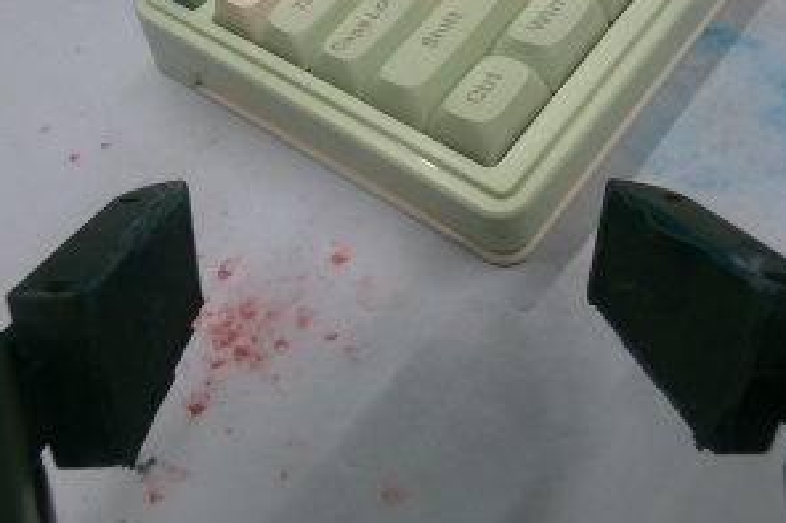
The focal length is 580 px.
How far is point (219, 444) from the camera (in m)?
0.134
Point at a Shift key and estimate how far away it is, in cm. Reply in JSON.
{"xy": [447, 46], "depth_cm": 13.0}
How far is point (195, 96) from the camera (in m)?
0.193
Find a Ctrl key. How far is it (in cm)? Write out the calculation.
Pixel: (497, 99)
Opposite edges: (455, 150), (525, 64)
Size in pixels = √((525 − 455)² + (150 − 64)²) = 111 px
Actual size ≈ 2.3 cm
Depth = focal length × actual size / size in pixels = 580 × 2.3 / 111 = 12.0 cm
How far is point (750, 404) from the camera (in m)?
0.075
